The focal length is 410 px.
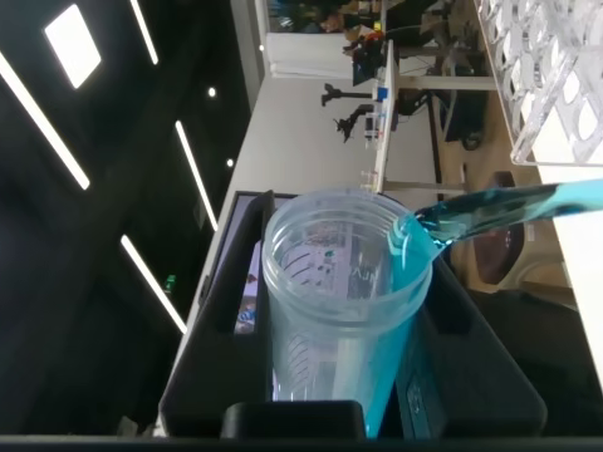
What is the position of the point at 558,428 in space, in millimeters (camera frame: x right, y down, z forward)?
(402, 318, 640)

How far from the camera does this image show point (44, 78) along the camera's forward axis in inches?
132.51

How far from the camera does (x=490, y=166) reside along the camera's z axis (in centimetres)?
260.4

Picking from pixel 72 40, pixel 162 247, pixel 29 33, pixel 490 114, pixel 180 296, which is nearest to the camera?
pixel 490 114

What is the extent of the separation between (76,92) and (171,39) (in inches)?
58.30

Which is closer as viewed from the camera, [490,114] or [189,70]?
[490,114]

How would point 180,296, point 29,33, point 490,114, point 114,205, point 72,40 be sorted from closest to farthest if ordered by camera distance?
point 490,114
point 29,33
point 72,40
point 114,205
point 180,296

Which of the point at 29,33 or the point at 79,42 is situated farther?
the point at 79,42

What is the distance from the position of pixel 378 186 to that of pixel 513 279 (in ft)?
5.498

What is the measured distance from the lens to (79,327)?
3.919 metres

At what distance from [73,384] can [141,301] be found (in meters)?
1.068

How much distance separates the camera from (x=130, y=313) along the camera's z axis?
4.481 metres

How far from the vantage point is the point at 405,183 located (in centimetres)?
312.6

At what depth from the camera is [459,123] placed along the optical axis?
276.3cm

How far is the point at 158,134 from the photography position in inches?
182.04

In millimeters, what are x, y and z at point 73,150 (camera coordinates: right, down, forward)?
(-2106, -702, 3668)

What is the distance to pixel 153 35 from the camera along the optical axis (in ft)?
14.469

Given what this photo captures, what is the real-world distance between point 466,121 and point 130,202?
3390mm

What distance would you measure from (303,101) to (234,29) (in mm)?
1982

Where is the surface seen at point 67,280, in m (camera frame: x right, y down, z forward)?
(-2.192, 0.513, 3.718)

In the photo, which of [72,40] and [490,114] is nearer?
[490,114]

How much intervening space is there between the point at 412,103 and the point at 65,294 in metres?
3.500

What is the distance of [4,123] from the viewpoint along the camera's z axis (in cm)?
309.2
